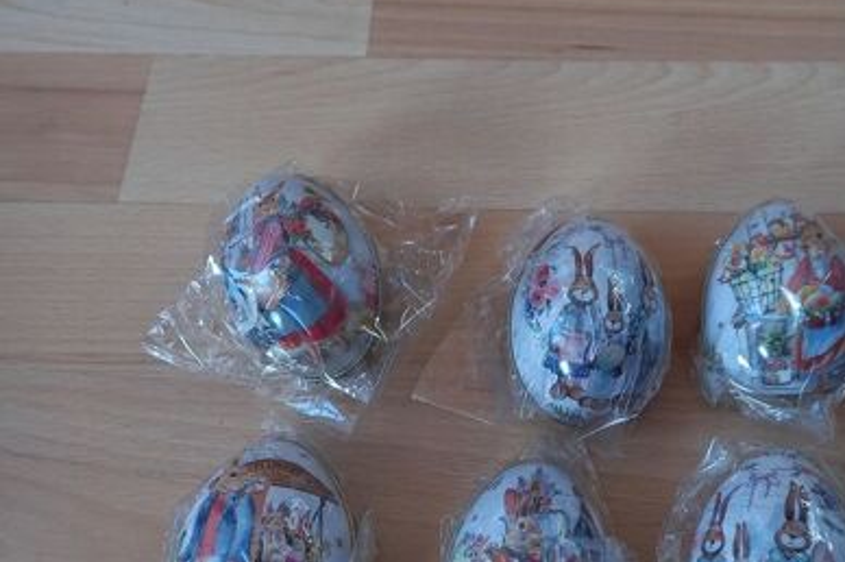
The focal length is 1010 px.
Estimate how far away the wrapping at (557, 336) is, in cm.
30.3
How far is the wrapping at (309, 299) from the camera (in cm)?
30.9
